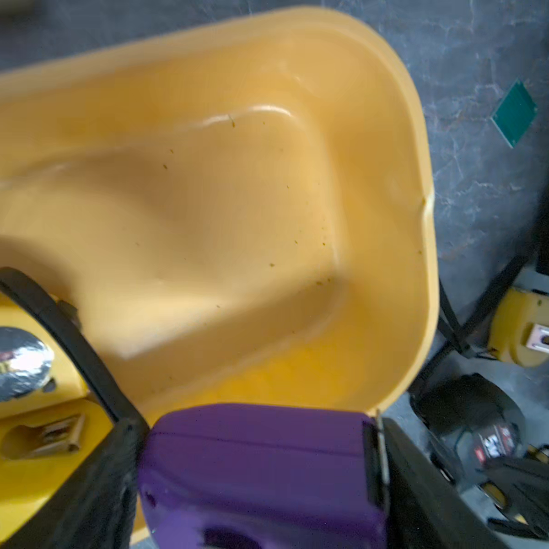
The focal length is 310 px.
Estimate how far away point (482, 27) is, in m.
0.191
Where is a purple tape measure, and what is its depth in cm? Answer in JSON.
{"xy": [259, 465], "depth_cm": 7.5}
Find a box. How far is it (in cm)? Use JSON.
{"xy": [236, 191], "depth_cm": 17.4}
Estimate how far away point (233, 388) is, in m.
0.196
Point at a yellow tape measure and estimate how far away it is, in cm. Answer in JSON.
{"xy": [524, 328], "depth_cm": 23.5}
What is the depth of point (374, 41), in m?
0.111
